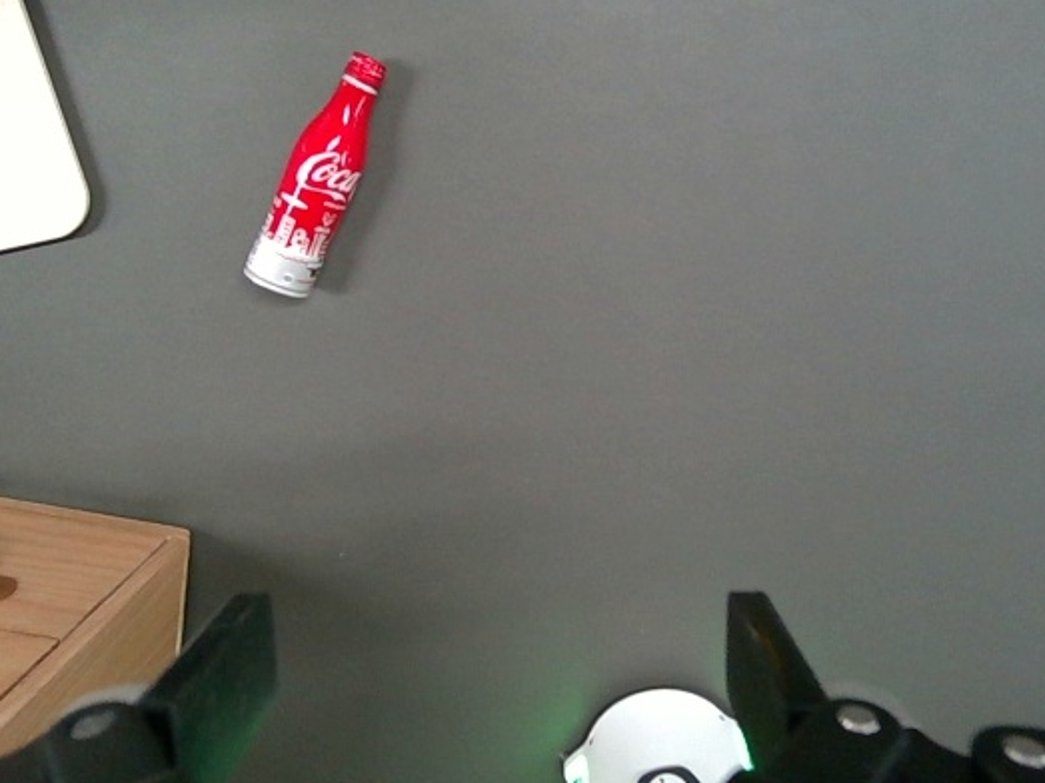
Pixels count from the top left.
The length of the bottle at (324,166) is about 18.7 cm.
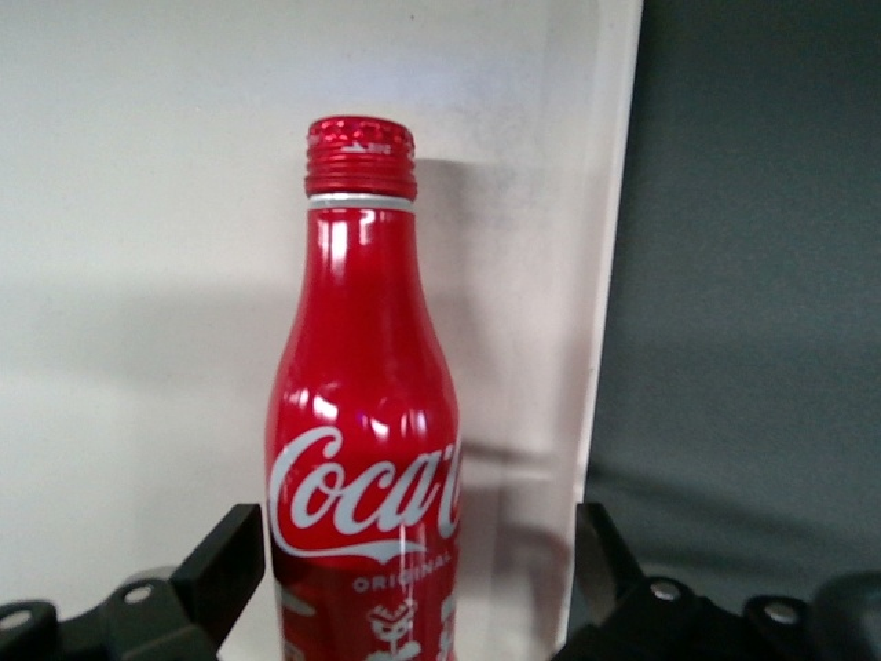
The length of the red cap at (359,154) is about 2.5 cm.
